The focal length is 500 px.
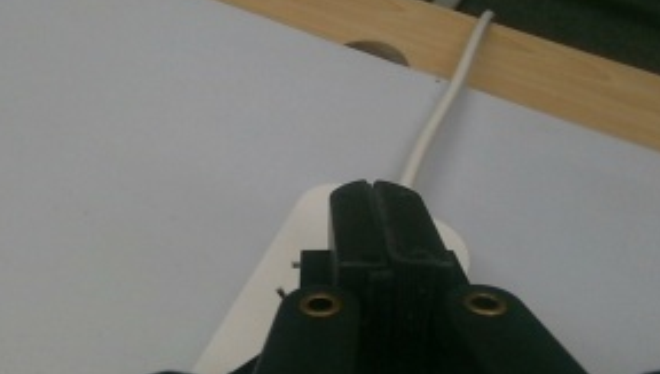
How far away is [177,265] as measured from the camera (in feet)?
0.670

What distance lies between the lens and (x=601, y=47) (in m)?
1.491

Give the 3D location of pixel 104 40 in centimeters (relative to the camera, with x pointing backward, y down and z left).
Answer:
(-28.5, -8.5, 13.1)

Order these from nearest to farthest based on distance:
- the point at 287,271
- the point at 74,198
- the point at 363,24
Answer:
the point at 287,271
the point at 74,198
the point at 363,24

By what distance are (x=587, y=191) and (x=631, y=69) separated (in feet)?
0.454

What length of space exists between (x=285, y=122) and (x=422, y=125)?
0.072 m

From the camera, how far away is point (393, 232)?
0.278 ft

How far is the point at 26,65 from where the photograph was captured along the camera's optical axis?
0.268 m

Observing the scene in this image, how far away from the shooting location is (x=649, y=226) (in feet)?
0.773

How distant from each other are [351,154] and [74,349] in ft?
0.478

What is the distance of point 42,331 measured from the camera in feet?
0.603

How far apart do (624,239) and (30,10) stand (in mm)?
349

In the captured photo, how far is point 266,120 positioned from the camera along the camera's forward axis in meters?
0.256

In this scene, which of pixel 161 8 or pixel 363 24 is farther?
pixel 363 24

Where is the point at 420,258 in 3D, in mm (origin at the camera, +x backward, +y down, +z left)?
(-77, 11, -14)

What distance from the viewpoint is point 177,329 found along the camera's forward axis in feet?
0.618

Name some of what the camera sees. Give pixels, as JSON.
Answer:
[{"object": "cable", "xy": [438, 111]}]

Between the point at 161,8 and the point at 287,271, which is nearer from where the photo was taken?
the point at 287,271
